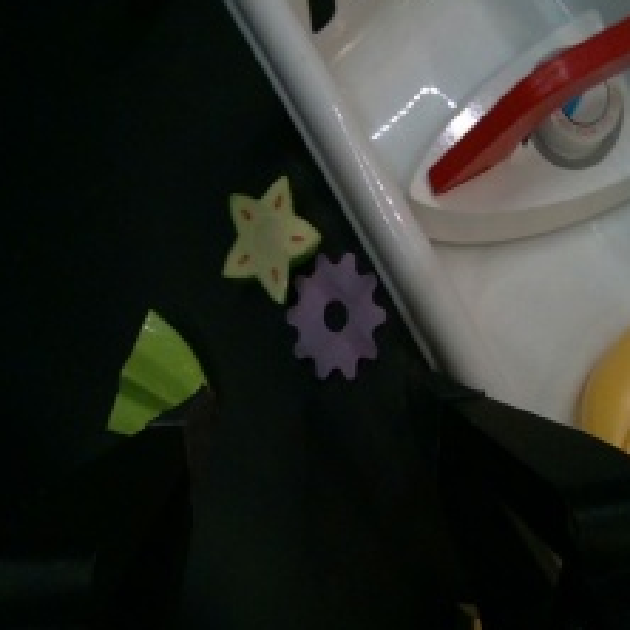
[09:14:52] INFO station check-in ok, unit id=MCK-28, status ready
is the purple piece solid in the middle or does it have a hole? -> it has a round hole through the middle.
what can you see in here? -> a star-shaped slice, a purple gear, a bright green piece, a white plastic thing with a red handle and dial, part of something yellow, black gripper fingers
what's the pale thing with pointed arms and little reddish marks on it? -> it looks like a toy slice of star fruit.
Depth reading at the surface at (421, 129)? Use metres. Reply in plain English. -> 0.253 m.
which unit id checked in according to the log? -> the unit id was MCK-28.
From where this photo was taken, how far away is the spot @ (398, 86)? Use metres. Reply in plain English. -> Maybe 0.256 m.
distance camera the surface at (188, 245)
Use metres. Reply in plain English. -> Roughly 0.258 m from the viewpoint.
